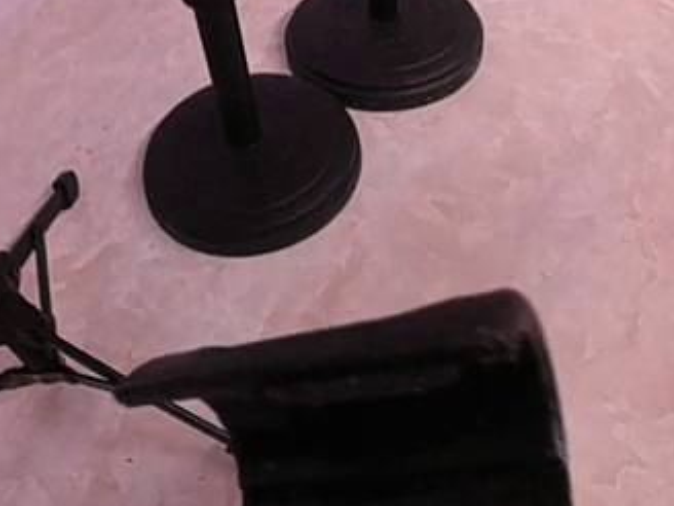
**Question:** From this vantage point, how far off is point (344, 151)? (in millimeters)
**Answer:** 351 millimeters

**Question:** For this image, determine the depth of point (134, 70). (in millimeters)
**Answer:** 416 millimeters

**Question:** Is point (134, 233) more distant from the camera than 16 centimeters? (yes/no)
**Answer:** yes

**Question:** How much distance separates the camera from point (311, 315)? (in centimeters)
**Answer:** 31.6 centimeters

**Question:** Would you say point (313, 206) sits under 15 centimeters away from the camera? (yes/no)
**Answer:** no

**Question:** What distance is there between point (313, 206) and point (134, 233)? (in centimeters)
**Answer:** 9.0 centimeters

